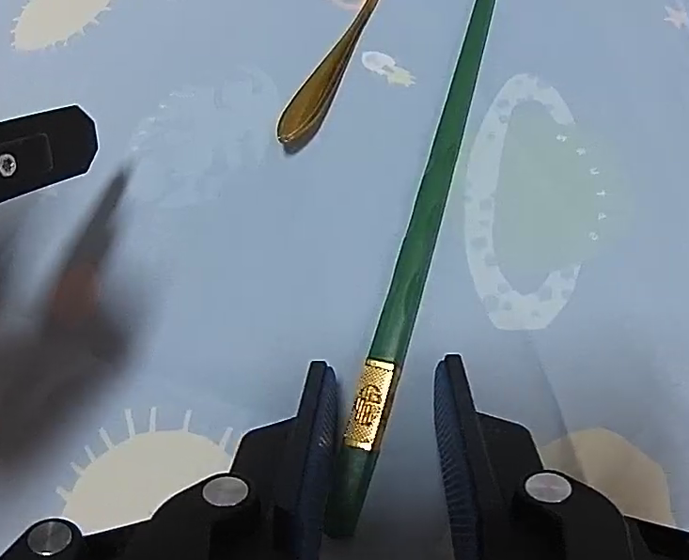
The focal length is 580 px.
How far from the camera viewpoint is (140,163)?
17.2cm

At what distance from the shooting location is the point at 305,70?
0.561ft

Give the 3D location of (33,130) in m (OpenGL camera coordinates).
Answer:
(-0.077, 0.035, -0.125)

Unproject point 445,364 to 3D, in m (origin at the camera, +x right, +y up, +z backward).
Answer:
(0.020, -0.017, -0.118)

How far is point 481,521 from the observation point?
0.08 metres

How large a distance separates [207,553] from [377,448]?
0.06 m

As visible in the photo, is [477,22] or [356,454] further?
[477,22]

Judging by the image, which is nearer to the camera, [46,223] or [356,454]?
[356,454]

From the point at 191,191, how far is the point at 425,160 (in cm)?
6.7

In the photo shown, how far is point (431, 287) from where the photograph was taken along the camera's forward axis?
0.440 ft

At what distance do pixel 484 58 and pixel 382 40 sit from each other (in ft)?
0.11

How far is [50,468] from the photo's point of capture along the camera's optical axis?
13.7 centimetres

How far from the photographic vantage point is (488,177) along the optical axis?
142 mm

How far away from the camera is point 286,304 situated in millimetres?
141

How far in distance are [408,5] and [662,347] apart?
0.13m

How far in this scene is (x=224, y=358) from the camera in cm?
13.9

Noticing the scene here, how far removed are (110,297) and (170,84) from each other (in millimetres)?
77

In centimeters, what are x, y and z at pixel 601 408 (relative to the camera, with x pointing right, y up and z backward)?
(5.4, -2.8, -11.4)

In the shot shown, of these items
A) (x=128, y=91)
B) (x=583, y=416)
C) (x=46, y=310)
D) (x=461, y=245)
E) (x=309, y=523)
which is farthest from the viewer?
(x=128, y=91)

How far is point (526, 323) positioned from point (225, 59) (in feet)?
0.42

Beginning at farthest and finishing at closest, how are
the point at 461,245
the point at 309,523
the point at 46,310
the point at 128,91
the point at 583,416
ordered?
the point at 128,91
the point at 46,310
the point at 461,245
the point at 583,416
the point at 309,523

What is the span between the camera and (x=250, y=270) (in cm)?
14.7

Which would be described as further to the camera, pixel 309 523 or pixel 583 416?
pixel 583 416
